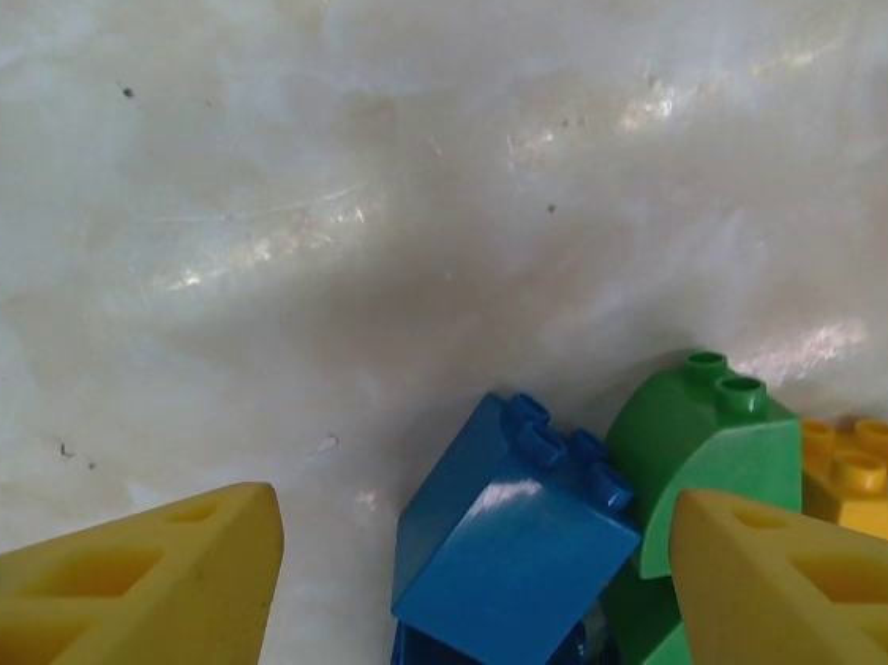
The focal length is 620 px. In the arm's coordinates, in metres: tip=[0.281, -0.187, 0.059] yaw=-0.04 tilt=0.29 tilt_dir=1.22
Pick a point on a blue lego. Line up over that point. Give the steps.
Blue lego: pixel (514, 531)
Where the gripper would land: (457, 409)
Gap right in the image: about 0.009 m
Gap up in the image: about -0.013 m
Image right, in the arm's axes = (cos(yaw), sin(yaw)) = (cos(-0.04), sin(-0.04)) = (0.999, -0.040)
Image up, in the arm's axes = (-sin(yaw), cos(yaw)) = (0.040, 0.999)
Move = gap right * image right + gap up * image up = 0.009 * (0.999, -0.040) + (-0.013) * (0.040, 0.999) = (0.008, -0.013) m
Target = tip + move = (0.281, -0.187) + (0.008, -0.013) = (0.289, -0.200) m
Distance to move = sqrt(0.008^2 + (-0.013)^2) = 0.015 m
Already lined up (within 0.02 m)? 0.015 < 0.02, so yes
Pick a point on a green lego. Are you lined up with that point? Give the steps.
Green lego: pixel (707, 446)
Where the gripper would land: (457, 409)
Gap right in the image: about 0.043 m
Gap up in the image: about 0.003 m
Image right, in the arm's axes = (cos(yaw), sin(yaw)) = (cos(-0.04), sin(-0.04)) = (0.999, -0.040)
Image up, in the arm's axes = (-sin(yaw), cos(yaw)) = (0.040, 0.999)
Move = gap right * image right + gap up * image up = 0.043 * (0.999, -0.040) + 0.003 * (0.040, 0.999) = (0.043, 0.001) m
Target = tip + move = (0.281, -0.187) + (0.043, 0.001) = (0.324, -0.186) m
Distance to move = sqrt(0.043^2 + 0.001^2) = 0.043 m
Lined up (within 0.02 m)? 0.043 >= 0.02, so no
